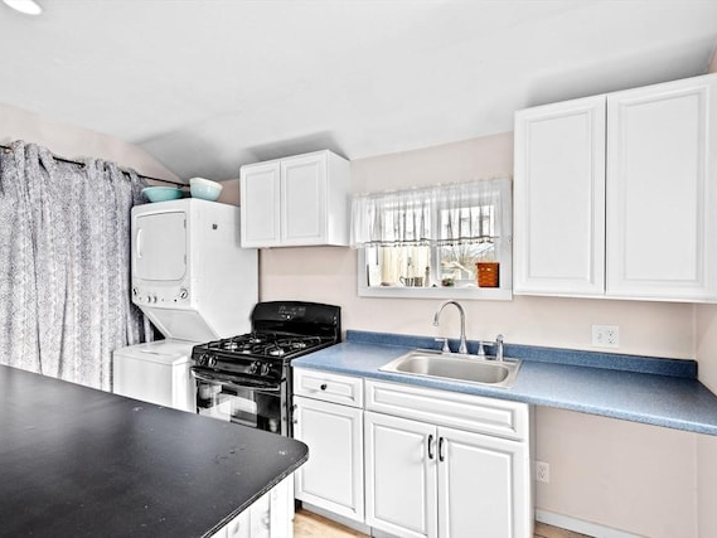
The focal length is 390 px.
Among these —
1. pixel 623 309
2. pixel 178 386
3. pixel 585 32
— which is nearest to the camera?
pixel 585 32

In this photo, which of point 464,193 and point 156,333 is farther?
point 156,333

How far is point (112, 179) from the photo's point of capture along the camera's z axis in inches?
114

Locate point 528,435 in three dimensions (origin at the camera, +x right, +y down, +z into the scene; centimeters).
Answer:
(73, 71, 169)

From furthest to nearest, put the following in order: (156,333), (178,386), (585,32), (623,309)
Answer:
(156,333) → (178,386) → (623,309) → (585,32)

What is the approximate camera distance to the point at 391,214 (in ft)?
8.46

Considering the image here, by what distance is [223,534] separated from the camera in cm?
83

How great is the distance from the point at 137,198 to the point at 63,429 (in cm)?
252

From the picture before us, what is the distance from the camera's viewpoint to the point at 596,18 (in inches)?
63.4

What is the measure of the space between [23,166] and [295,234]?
1.70 meters

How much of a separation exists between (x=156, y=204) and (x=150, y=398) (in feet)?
4.44

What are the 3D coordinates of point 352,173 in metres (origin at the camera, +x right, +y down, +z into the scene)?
(-0.04, -0.68, 2.80)

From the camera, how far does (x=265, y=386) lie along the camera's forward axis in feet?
7.39

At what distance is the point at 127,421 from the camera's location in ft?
3.42

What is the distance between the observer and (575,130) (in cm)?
181

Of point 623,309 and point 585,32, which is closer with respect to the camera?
point 585,32

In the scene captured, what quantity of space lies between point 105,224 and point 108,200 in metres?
0.18

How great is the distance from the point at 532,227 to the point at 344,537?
188cm

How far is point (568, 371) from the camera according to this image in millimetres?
2011

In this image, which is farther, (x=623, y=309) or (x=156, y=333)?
(x=156, y=333)

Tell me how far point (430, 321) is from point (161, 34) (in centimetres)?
210

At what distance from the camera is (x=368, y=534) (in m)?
2.11

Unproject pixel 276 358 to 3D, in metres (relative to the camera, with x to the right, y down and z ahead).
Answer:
(-0.47, 0.51, 2.24)
